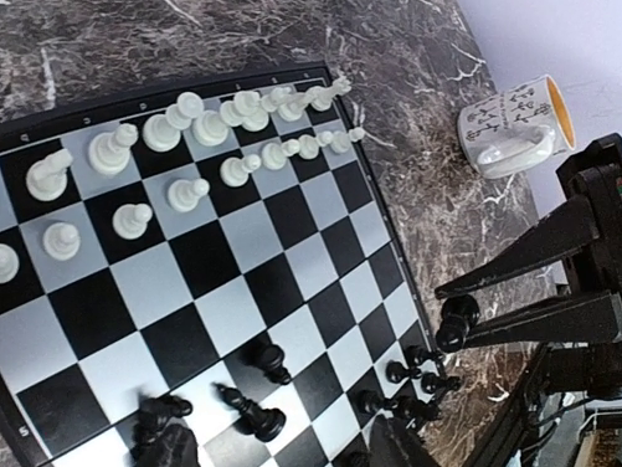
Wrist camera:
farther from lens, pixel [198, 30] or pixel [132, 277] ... pixel [198, 30]
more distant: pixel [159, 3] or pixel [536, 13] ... pixel [536, 13]
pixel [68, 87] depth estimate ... 186 millimeters
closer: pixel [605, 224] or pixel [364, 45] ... pixel [605, 224]
